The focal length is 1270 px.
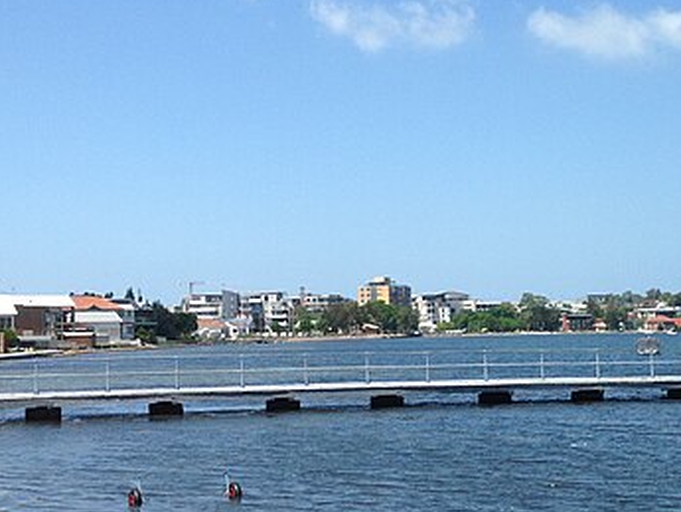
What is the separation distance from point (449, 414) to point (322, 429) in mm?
9026

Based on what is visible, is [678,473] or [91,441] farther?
[91,441]

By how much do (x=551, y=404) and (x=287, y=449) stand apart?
22.4 metres

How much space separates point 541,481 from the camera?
3263 centimetres

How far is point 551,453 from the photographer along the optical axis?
3969 cm

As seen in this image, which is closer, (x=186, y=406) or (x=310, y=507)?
(x=310, y=507)

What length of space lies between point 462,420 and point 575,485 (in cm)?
2066

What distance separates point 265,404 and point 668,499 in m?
31.0

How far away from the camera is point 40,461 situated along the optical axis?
37767 mm

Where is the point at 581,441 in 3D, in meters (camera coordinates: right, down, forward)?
(8.13, 6.28, 43.42)

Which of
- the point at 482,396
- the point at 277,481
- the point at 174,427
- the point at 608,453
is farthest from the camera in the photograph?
the point at 482,396

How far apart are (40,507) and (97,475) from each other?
20.9 ft

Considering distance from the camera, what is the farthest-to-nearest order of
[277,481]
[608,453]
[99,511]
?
[608,453], [277,481], [99,511]

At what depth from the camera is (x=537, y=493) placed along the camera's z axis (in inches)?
1196

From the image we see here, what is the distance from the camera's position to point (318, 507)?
91.6 feet

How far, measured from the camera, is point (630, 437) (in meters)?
45.0

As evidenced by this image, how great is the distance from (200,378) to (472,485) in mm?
49074

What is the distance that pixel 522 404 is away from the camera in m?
60.2

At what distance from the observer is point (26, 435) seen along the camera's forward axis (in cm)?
4652

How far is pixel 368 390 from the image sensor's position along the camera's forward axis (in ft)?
190

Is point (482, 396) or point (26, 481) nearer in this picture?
point (26, 481)

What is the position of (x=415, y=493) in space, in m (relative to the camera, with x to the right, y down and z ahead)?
(1.77, 5.63, 30.27)

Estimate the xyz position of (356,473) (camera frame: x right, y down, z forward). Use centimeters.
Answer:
(42, 583, 3413)
